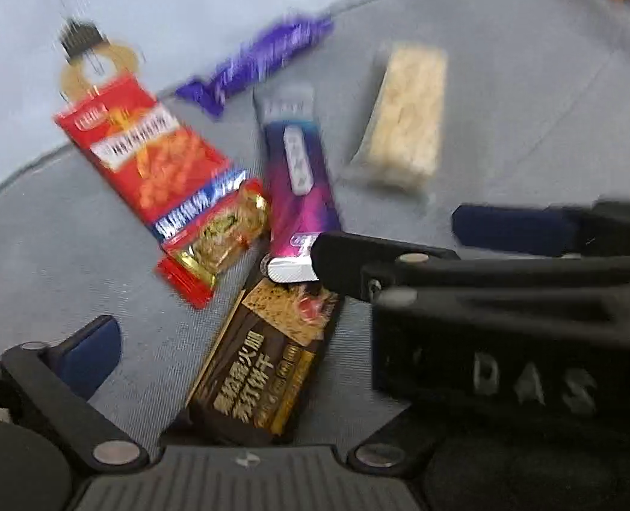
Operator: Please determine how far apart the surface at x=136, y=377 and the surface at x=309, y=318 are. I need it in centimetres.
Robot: About 8.2cm apart.
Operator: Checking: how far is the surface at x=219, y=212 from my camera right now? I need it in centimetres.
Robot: 22.5cm, roughly.
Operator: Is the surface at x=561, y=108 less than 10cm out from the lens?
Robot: No.
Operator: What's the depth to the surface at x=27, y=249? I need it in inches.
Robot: The depth is 8.3in.
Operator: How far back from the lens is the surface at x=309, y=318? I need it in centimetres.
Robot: About 18.7cm.
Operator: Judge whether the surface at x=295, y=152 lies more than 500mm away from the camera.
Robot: No.
